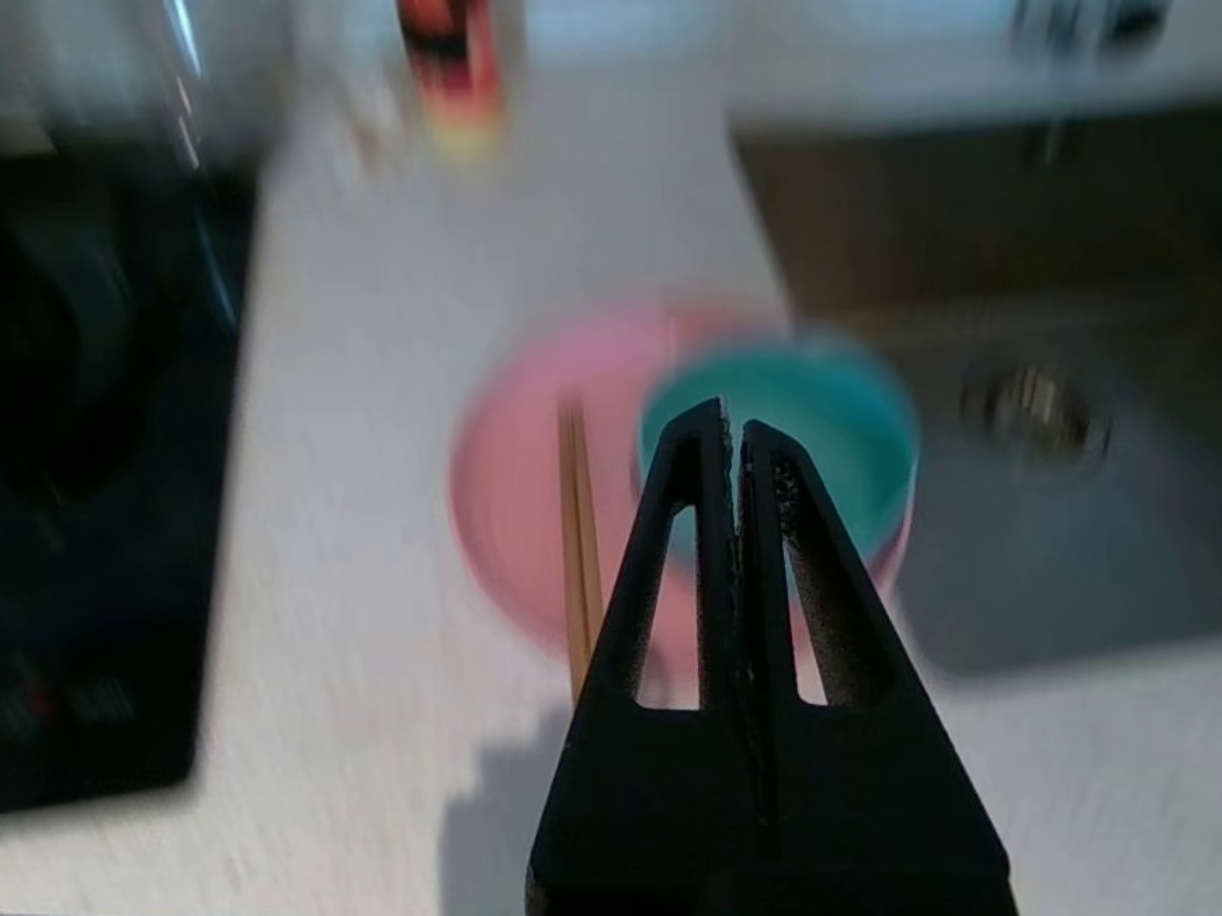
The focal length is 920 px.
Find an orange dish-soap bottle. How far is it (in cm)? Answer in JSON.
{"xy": [443, 40], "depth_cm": 51.6}
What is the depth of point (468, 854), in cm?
34.5
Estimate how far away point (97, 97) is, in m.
0.601
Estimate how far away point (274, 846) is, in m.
0.346
